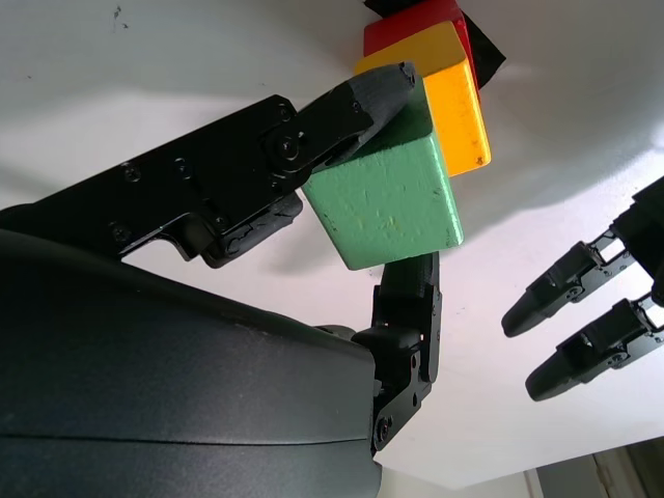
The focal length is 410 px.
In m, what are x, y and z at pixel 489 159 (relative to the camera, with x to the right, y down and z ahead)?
(0.065, -0.040, 0.178)

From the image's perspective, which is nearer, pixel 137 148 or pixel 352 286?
pixel 137 148

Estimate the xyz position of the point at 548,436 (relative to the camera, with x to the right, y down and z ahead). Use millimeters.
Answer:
(303, 273, 591)

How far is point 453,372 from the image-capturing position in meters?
0.480

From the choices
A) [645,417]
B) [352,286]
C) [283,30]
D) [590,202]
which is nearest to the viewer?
[283,30]

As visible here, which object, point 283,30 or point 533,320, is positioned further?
point 533,320

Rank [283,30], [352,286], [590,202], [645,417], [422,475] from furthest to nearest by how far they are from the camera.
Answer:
[422,475]
[645,417]
[352,286]
[590,202]
[283,30]

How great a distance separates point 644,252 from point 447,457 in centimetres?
53.2

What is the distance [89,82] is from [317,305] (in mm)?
259

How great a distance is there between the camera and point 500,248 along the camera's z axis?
0.339m

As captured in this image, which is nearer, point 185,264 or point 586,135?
point 586,135

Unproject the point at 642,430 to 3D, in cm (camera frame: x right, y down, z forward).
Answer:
(42.0, 25.1, 56.2)

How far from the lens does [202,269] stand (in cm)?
37.5

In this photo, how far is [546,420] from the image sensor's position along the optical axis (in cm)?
55.6

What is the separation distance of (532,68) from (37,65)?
0.302 meters

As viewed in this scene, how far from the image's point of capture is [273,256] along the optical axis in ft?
1.183

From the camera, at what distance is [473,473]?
71.2 cm

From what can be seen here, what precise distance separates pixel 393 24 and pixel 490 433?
57.5 centimetres

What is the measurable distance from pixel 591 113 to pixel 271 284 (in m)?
0.286

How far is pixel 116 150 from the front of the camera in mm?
292

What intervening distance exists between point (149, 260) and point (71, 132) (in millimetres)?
129

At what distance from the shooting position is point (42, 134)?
0.284 m

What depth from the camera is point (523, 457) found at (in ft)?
2.130
